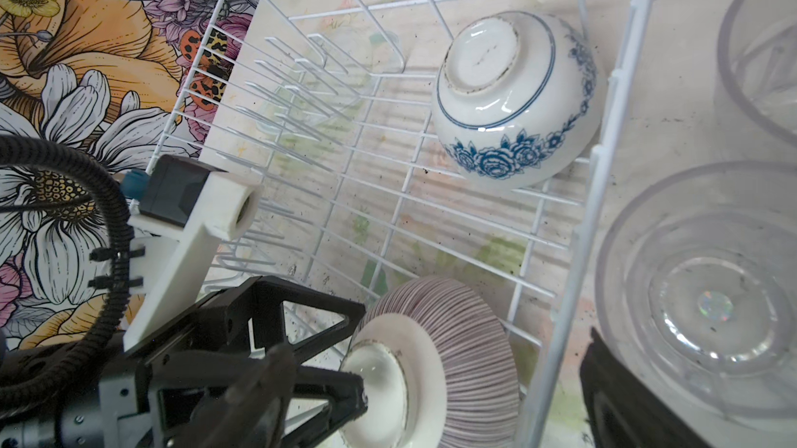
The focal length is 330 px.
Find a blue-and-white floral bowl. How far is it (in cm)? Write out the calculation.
Location: (518, 105)
Opposite edges: (435, 125), (596, 71)
Size in pixels = sqrt((596 - 435)**2 + (125 - 71)**2) = 170 px
Physical size ~ 9.8 cm
Distance from the camera = focal length * physical size / size in pixels = 330 * 9.8 / 170 = 19.0 cm
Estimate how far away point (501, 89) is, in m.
0.174
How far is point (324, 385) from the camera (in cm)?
14.5
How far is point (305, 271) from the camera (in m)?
0.340
